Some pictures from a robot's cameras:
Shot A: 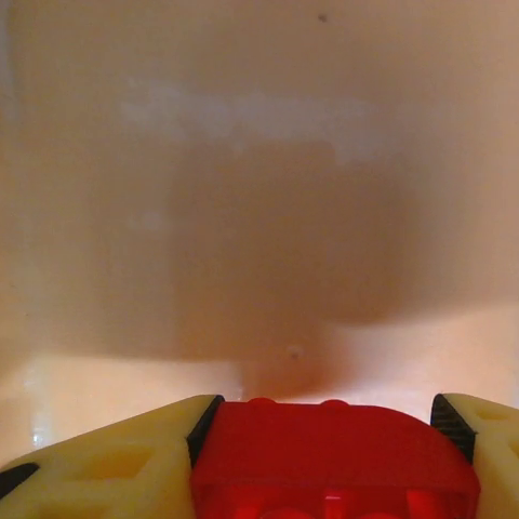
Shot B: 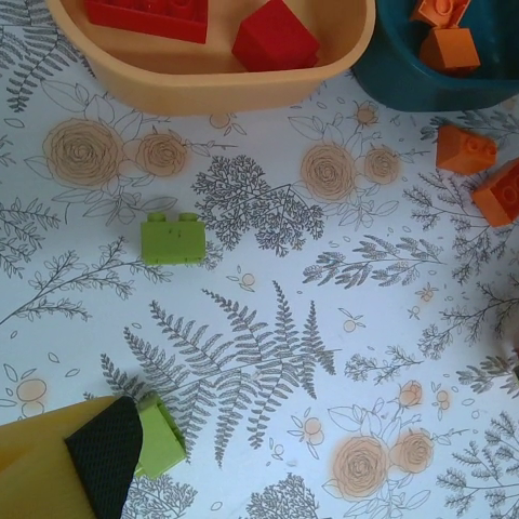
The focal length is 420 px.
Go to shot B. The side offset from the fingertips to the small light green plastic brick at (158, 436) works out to 8.2 centimetres left.
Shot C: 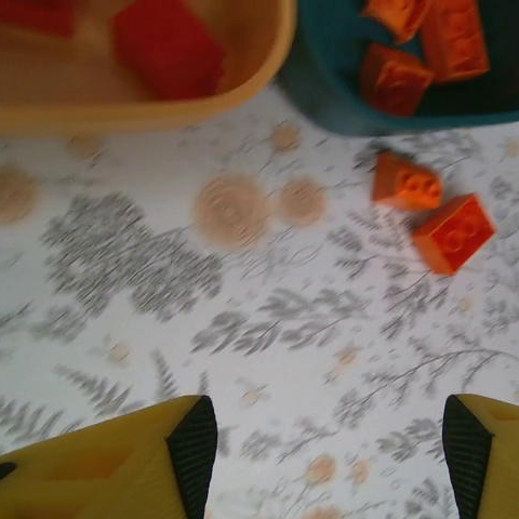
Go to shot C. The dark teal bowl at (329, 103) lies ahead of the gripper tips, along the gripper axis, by 14.0 centimetres.
